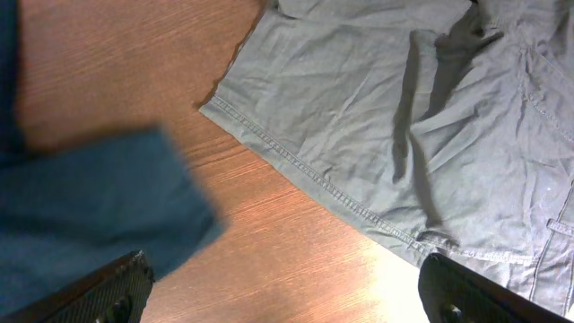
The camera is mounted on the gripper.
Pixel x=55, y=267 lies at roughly 14.9 in from the camera.
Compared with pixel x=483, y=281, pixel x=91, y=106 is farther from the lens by 12.2 in.
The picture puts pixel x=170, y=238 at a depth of 14.9 in.
